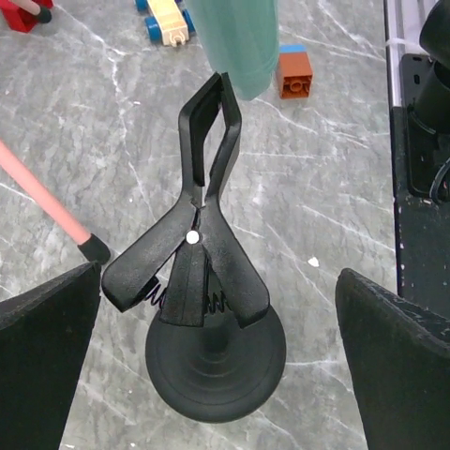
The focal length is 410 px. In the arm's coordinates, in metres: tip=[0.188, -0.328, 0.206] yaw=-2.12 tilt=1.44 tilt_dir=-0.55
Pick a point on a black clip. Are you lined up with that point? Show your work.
Black clip: pixel (210, 260)
Going straight down, the gripper lands at: (216, 274)
Offset right in the image ≈ 0.000 m
Offset up in the image ≈ -0.008 m (measured parallel to the ground, though from here the point appears above the landing spot)
Image right, in the arm's axes = (cos(yaw), sin(yaw)) = (cos(-2.12), sin(-2.12)) = (-0.522, -0.853)
Image up, in the arm's axes = (-sin(yaw), cos(yaw)) = (0.853, -0.522)
Move = offset right * image right + offset up * image up = 0.000 * (-0.522, -0.853) + (-0.008) * (0.853, -0.522) = (-0.007, 0.004) m
Target = tip + move = (0.188, -0.328) + (-0.007, 0.004) = (0.181, -0.324) m
Distance to move = sqrt((-0.007)^2 + 0.004^2) = 0.008 m
Lined up (within 0.02 m)? 0.008 < 0.02, so yes
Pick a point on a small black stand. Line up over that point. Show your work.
Small black stand: pixel (216, 342)
Going straight down, the gripper lands at: (216, 274)
Offset right in the image ≈ -0.012 m
Offset up in the image ≈ 0.025 m (measured parallel to the ground, though from here the point appears below the landing spot)
Image right, in the arm's axes = (cos(yaw), sin(yaw)) = (cos(-2.12), sin(-2.12)) = (-0.522, -0.853)
Image up, in the arm's axes = (-sin(yaw), cos(yaw)) = (0.853, -0.522)
Move = offset right * image right + offset up * image up = -0.012 * (-0.522, -0.853) + 0.025 * (0.853, -0.522) = (0.028, -0.003) m
Target = tip + move = (0.188, -0.328) + (0.028, -0.003) = (0.216, -0.331) m
Distance to move = sqrt(0.028^2 + (-0.003)^2) = 0.028 m
Already lined up (within 0.02 m)? 0.028 >= 0.02, so no
